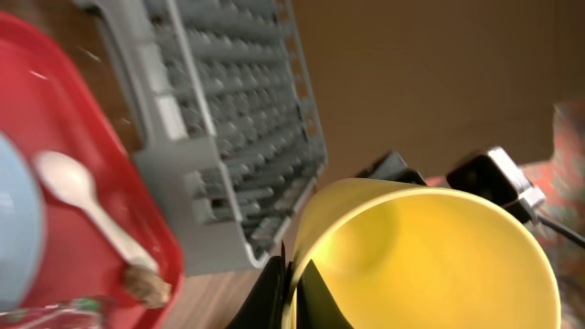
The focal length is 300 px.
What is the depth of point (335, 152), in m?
0.862
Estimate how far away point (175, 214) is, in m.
0.335
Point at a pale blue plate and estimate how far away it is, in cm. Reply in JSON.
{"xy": [21, 196], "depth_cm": 20.9}
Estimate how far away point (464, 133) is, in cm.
76.4
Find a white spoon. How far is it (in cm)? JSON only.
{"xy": [66, 176], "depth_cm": 24.8}
